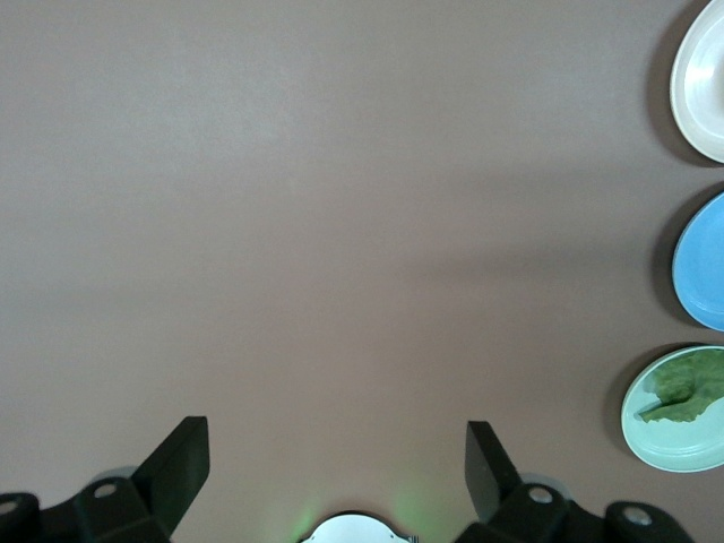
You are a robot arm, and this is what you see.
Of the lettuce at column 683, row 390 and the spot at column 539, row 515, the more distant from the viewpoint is the lettuce at column 683, row 390.
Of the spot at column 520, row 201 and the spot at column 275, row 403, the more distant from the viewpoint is the spot at column 275, row 403.
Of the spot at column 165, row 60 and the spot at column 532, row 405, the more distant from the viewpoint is the spot at column 532, row 405.
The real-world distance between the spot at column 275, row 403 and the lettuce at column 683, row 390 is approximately 56.8cm.
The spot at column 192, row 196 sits 54.3cm from the camera.
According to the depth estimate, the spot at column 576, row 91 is 49.8cm from the camera.
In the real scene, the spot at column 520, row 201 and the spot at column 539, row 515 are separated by 48.6cm, point to point.
